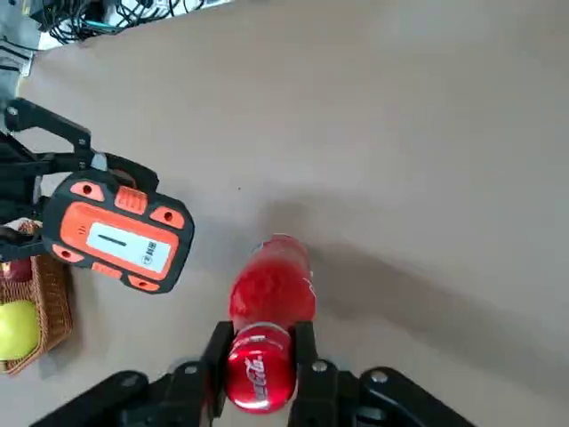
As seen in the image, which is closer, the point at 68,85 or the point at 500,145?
the point at 500,145

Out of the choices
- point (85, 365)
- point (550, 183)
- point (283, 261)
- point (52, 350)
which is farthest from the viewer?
point (52, 350)

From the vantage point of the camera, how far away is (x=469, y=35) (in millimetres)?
346

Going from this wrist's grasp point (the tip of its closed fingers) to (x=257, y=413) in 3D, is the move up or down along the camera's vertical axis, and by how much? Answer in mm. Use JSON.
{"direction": "down", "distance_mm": 19}

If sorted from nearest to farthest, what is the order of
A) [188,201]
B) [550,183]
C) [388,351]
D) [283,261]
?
[283,261]
[550,183]
[388,351]
[188,201]

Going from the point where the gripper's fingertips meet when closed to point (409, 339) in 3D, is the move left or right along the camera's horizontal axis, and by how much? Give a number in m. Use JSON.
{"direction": "right", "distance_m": 0.132}

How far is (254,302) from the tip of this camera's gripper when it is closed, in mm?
16

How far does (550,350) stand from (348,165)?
0.834ft

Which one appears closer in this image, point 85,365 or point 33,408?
point 85,365

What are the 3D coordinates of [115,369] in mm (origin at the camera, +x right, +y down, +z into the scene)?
(-298, 270, 597)

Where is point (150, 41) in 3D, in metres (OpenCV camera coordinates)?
(-0.262, -0.337, 0.664)

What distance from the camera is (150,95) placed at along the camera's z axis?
0.641 metres

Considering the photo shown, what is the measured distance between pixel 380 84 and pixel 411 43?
0.053m

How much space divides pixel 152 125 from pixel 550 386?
25.56 inches

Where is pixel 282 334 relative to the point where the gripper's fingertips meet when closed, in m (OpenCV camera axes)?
(0.007, -0.009, -0.023)

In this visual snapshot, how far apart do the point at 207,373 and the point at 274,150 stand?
0.382m

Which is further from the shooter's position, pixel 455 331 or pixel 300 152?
pixel 300 152

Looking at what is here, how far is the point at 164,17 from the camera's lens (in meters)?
0.635

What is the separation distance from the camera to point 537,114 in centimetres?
30.7

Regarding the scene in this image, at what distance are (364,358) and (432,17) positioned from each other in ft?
1.227

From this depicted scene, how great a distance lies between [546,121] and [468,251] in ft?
0.435

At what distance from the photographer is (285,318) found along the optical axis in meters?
0.153

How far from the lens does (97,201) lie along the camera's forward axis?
230mm

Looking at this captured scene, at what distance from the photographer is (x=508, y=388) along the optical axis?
29.3 centimetres

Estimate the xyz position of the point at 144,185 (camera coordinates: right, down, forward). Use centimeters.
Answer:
(-14.6, -3.1, 35.4)

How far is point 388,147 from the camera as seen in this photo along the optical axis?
379 mm

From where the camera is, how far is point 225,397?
0.409 ft
